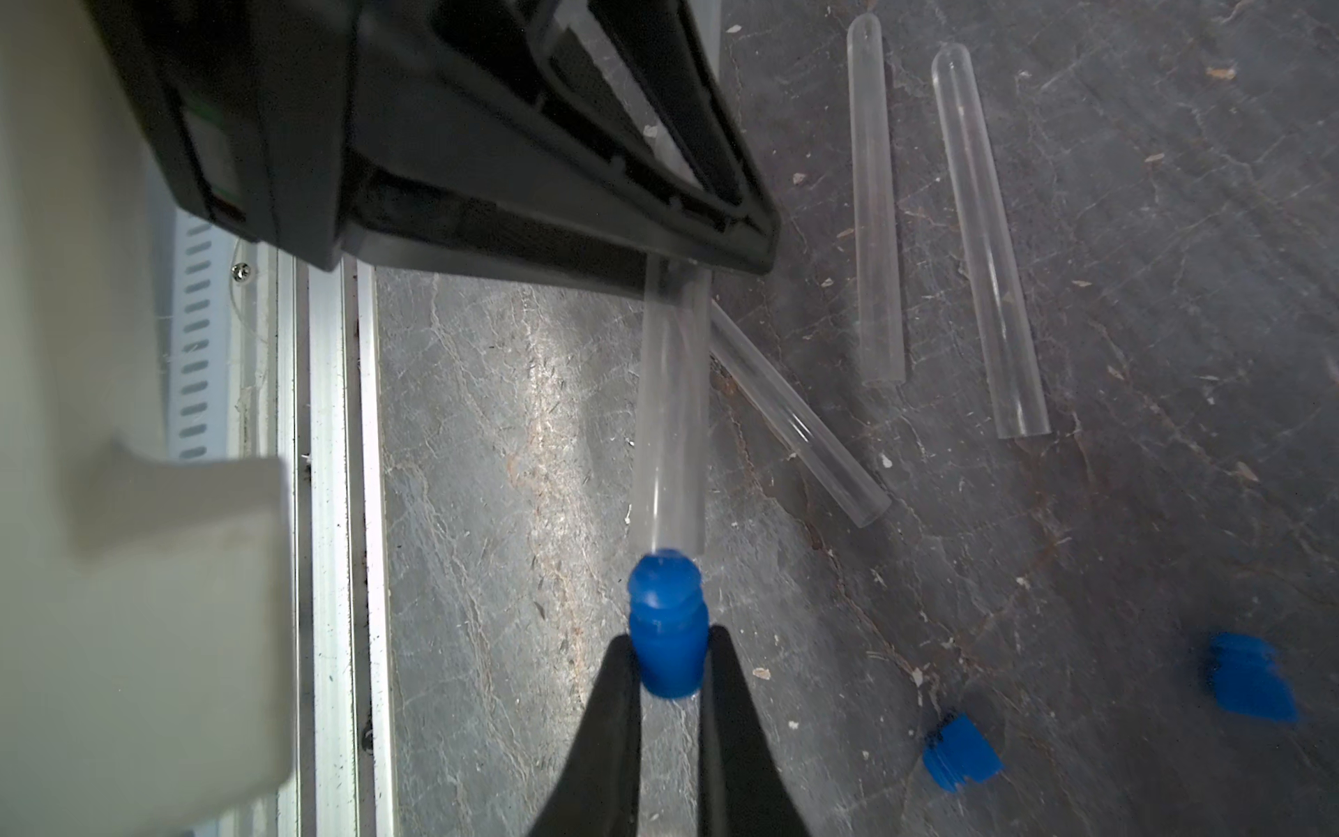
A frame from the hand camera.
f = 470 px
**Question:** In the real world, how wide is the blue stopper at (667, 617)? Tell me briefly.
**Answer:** Approximately 15 mm.

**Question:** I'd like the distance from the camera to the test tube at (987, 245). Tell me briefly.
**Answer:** 174 mm from the camera.

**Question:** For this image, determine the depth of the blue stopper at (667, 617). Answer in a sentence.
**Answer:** That's 84 mm.

